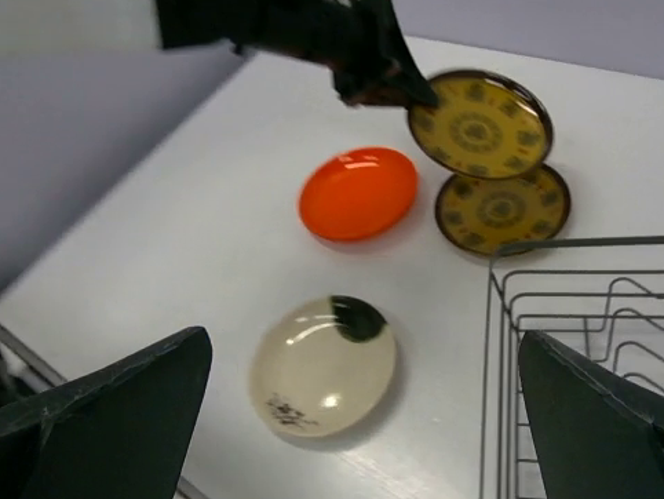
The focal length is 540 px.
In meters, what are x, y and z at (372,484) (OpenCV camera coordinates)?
(0.036, 0.207, 0.465)

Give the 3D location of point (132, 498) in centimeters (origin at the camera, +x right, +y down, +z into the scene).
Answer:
(-3.9, 4.9, 10.7)

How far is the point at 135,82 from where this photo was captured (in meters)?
0.891

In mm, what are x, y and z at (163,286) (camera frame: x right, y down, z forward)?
(-208, 46, 692)

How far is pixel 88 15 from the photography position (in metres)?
0.366

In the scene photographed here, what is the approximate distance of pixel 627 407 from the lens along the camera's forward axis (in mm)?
84

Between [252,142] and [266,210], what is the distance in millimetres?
147

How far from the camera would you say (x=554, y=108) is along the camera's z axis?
681 mm

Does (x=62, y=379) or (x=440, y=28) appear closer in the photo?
(x=62, y=379)

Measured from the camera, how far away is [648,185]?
566mm

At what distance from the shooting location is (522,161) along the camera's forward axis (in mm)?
528

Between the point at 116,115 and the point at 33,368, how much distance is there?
0.412 meters

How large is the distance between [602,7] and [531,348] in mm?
676

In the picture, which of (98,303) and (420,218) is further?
(98,303)

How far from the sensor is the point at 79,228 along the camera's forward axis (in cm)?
81.4

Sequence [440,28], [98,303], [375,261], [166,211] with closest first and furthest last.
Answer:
[375,261] → [98,303] → [166,211] → [440,28]

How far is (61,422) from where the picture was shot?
86 mm

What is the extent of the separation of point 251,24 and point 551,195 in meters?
0.364

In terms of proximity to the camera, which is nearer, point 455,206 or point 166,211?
point 455,206

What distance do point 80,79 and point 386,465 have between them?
69.9 centimetres

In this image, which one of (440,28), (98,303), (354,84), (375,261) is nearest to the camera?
(354,84)

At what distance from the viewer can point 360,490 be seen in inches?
18.33

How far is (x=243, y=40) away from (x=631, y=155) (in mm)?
452
